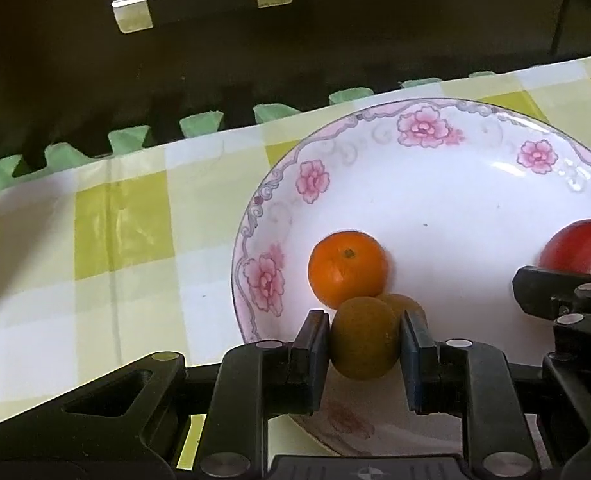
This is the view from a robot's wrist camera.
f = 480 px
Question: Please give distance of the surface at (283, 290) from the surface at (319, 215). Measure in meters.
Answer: about 0.043 m

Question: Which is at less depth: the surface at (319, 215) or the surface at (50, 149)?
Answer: the surface at (319, 215)

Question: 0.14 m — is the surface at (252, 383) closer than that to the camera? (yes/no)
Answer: yes

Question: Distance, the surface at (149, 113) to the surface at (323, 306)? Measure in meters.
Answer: about 0.167 m

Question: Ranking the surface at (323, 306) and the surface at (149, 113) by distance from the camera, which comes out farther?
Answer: the surface at (149, 113)

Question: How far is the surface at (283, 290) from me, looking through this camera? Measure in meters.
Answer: about 0.195 m

